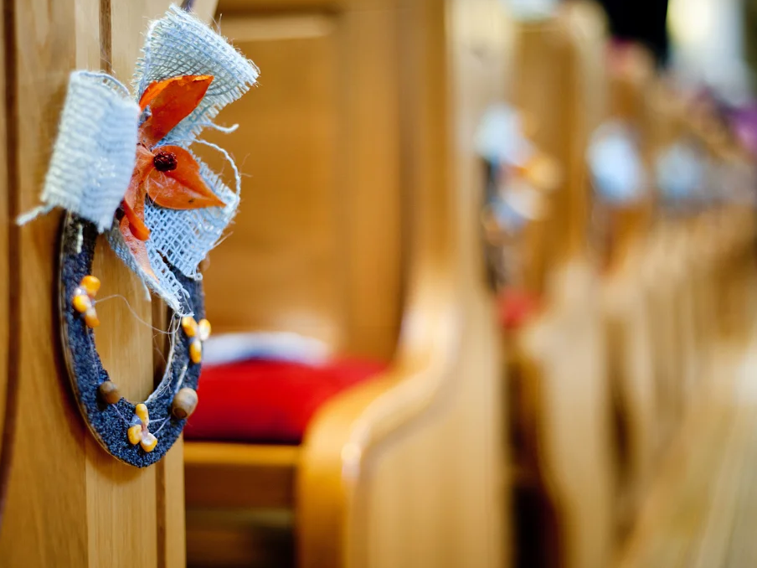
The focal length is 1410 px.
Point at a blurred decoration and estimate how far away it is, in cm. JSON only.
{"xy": [616, 164], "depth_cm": 206.9}
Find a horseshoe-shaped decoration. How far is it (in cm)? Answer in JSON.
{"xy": [144, 214], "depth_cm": 67.0}
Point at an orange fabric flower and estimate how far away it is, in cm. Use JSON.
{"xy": [163, 162], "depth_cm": 66.5}
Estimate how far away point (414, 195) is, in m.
1.224
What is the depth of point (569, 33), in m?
1.858
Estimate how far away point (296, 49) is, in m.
1.213
